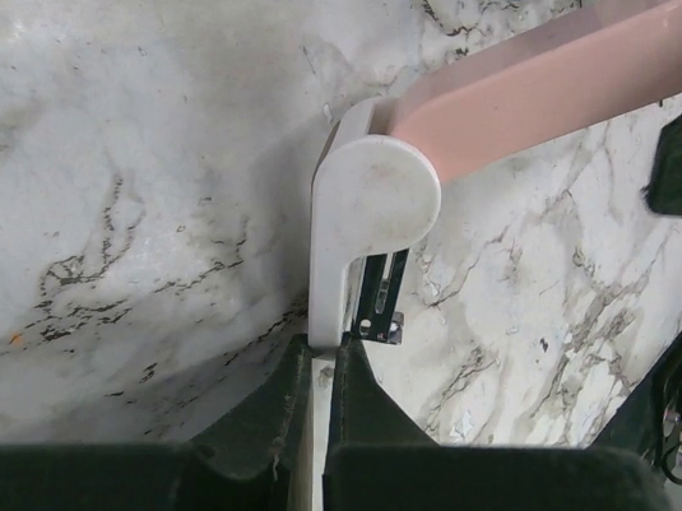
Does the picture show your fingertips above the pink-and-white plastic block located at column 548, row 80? no
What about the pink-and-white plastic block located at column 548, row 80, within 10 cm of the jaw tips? yes
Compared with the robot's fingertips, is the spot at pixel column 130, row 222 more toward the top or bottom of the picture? top
